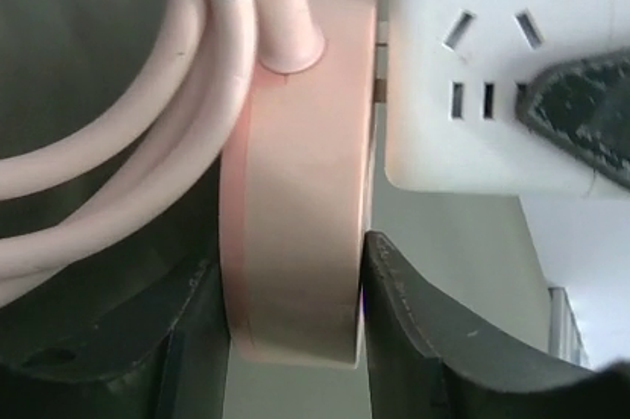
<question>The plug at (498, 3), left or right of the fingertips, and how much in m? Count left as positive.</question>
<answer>-0.039</answer>
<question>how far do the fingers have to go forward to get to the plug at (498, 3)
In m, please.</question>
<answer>0.017</answer>
